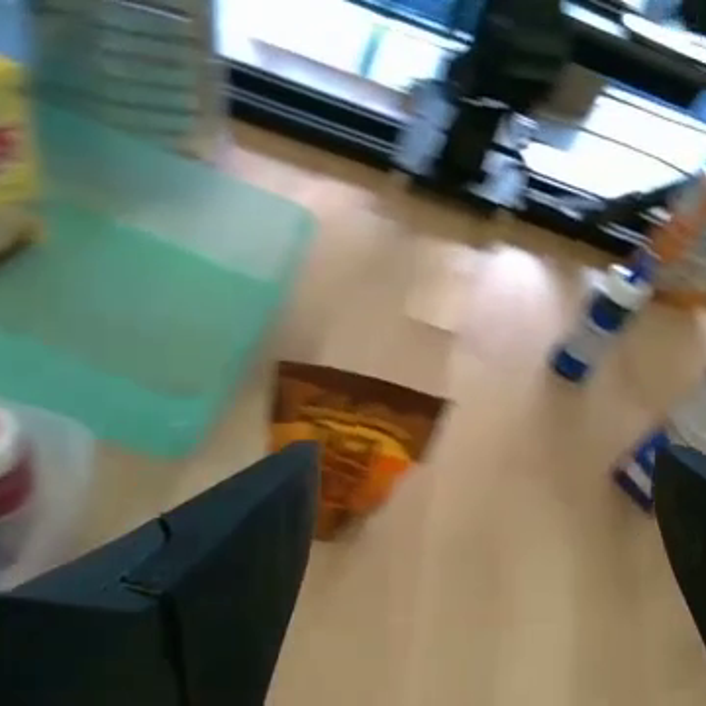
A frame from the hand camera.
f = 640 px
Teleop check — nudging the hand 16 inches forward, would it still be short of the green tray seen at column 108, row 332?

no

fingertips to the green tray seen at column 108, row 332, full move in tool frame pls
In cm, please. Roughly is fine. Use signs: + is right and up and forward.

[-21, -6, 28]

